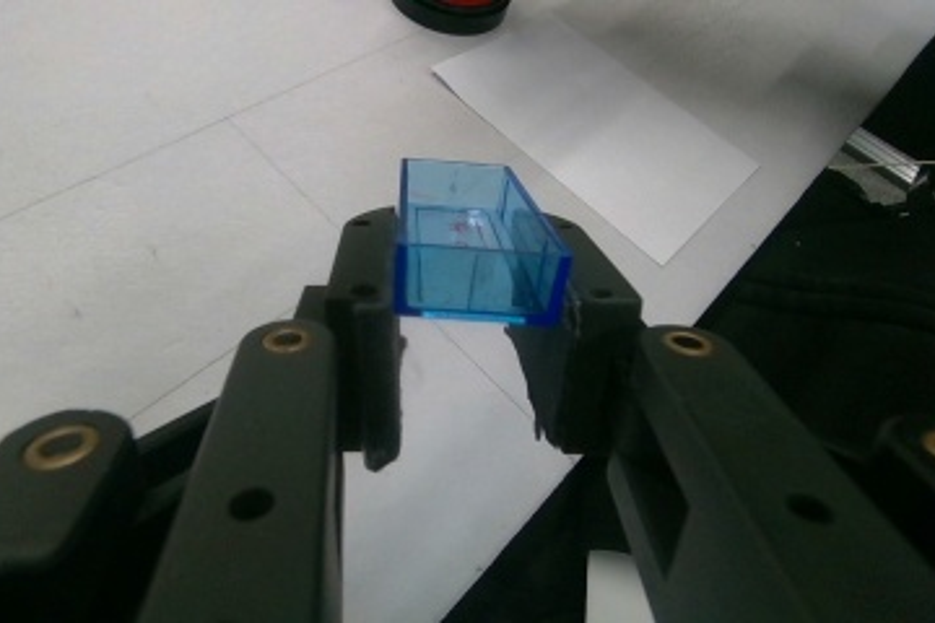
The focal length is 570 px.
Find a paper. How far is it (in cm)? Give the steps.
Location: (622, 146)
Edge pixels: (499, 40), (710, 216)
Size in pixels = sqrt((710 - 499)^2 + (216 - 40)^2) = 275 px
Actual size: about 14.5 cm
Distance = focal length * actual size / size in pixels = 570 * 14.5 / 275 = 30.1 cm
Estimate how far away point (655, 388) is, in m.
0.07
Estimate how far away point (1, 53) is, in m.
0.24
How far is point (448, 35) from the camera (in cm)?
30.2
